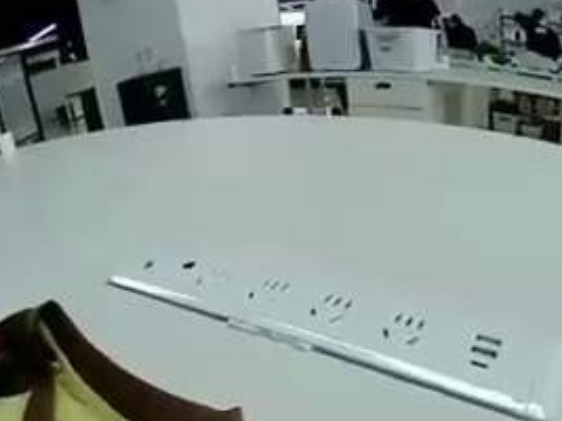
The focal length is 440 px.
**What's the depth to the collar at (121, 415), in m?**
The collar at (121, 415) sits about 0.166 m away.

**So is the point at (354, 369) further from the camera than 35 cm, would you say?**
nope

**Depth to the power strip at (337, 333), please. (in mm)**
The depth is 218 mm.

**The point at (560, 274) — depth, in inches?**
10.1 in.

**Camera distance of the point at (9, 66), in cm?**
That's 502.9 cm.

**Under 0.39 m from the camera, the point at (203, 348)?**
yep

